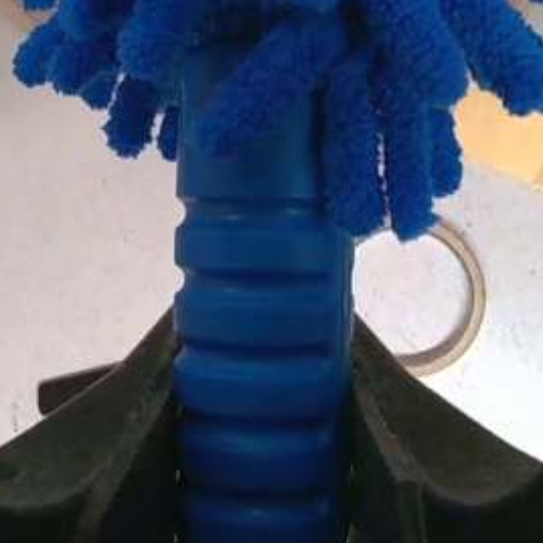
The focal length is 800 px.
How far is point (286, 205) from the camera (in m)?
0.107
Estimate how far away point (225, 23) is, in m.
0.102
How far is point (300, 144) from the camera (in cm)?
10.6
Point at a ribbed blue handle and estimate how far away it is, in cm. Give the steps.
Pixel: (262, 302)
Edges: (177, 380), (347, 380)
Apparent size = 347 - 177 = 170 px
True size ~ 2.3 cm
Distance from the camera = focal length * true size / apparent size = 800 * 2.3 / 170 = 10.8 cm
